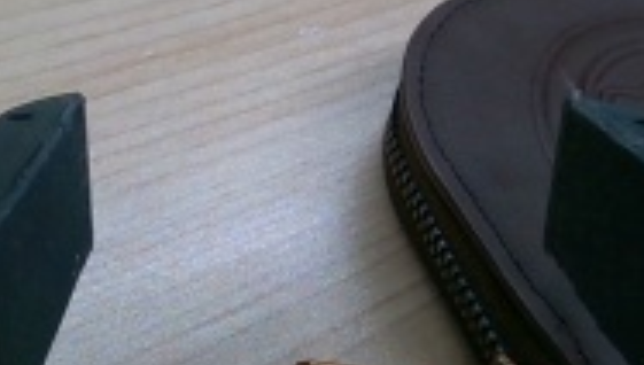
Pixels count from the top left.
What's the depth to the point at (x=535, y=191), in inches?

5 in from the camera.

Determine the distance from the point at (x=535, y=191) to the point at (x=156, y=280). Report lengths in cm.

roughly 7 cm

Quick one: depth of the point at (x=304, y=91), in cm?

16 cm, roughly.

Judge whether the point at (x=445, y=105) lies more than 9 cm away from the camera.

Yes

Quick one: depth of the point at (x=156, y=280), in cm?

Approximately 13 cm.

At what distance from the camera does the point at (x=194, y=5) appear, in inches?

Depth: 7 in.

